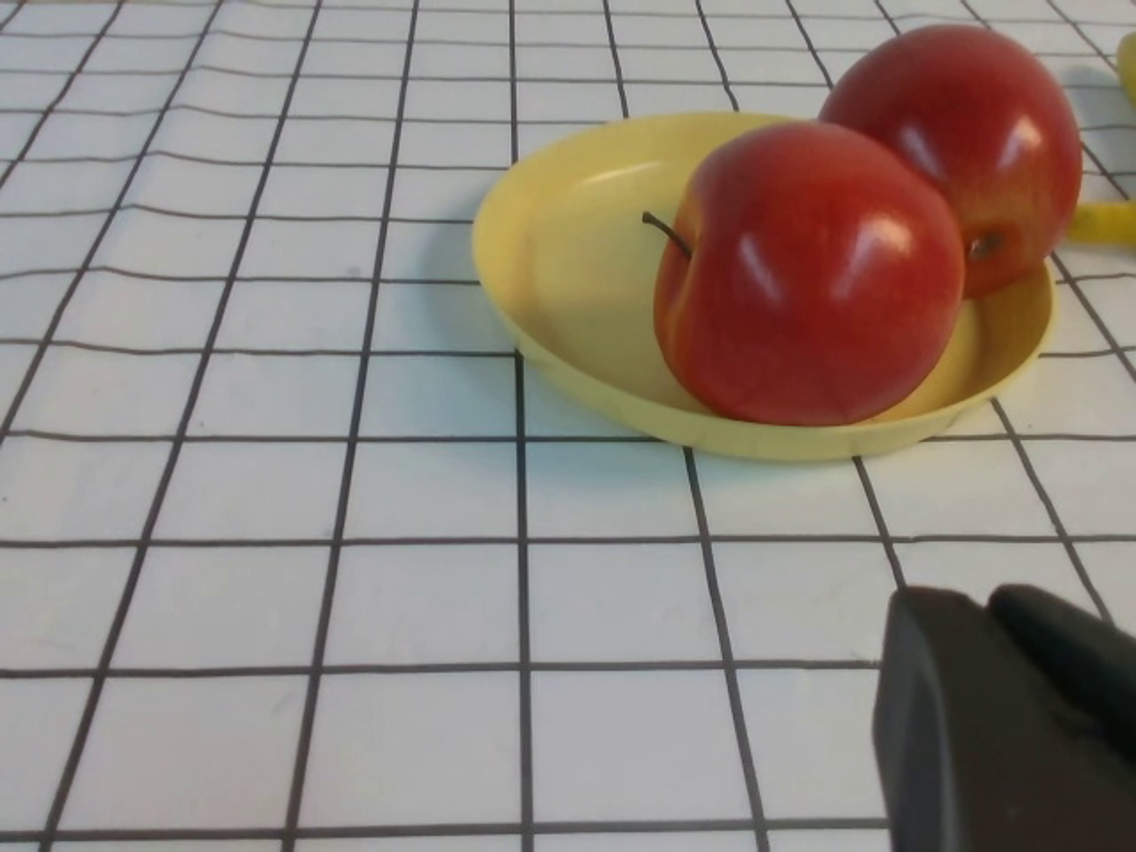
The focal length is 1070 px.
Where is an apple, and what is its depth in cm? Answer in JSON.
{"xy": [952, 96], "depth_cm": 30.2}
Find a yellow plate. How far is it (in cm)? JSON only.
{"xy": [565, 256], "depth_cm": 37.2}
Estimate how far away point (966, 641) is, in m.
0.10
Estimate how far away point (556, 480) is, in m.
0.29
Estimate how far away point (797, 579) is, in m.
0.27
